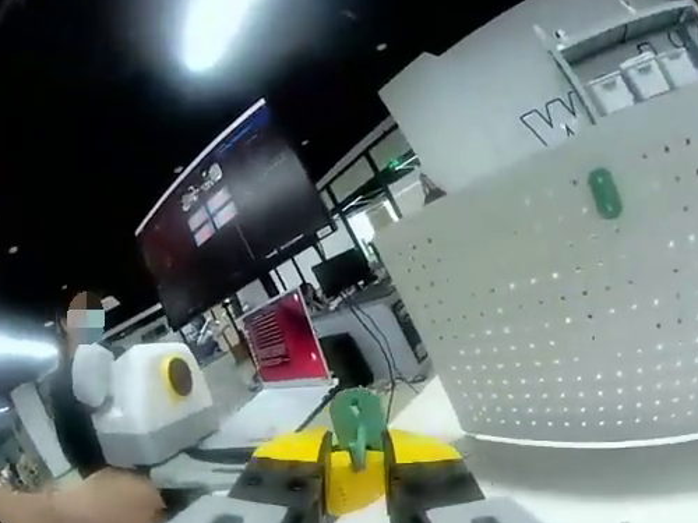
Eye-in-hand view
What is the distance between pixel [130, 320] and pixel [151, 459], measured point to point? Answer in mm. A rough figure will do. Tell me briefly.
I'd say 6495 mm.
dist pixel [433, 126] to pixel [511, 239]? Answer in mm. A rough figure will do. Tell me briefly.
Somewhere around 2730 mm.
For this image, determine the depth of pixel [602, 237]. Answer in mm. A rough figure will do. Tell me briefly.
It's 190 mm away.
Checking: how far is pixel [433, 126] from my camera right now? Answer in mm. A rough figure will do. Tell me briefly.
Looks like 2574 mm.
